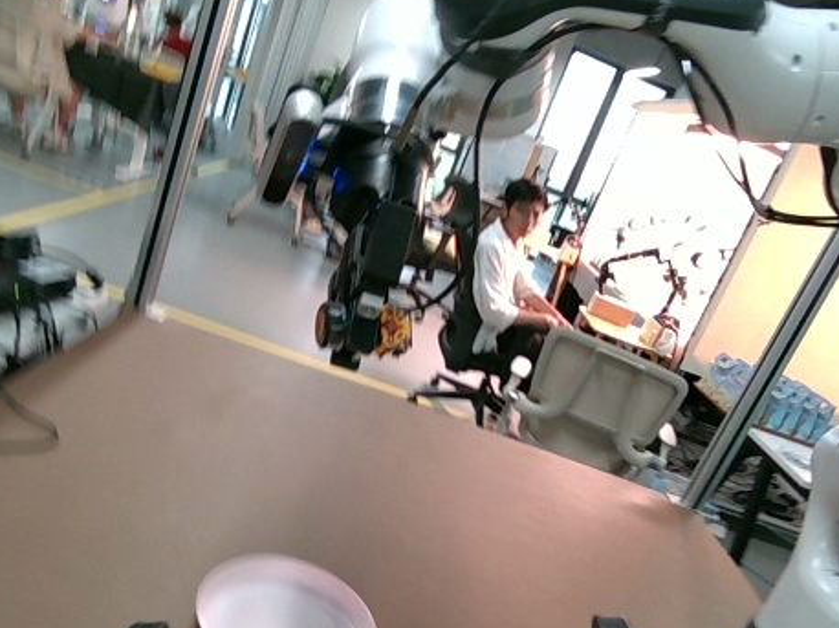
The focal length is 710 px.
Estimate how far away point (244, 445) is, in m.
1.042
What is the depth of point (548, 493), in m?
1.281
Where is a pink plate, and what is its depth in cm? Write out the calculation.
Position in the image: (284, 627)
Edges: (196, 627), (376, 627)
Apparent size = 376 - 196 = 180 px
True size: about 18.5 cm
Depth = focal length * true size / apparent size = 710 * 18.5 / 180 = 73.0 cm
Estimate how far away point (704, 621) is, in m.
1.064
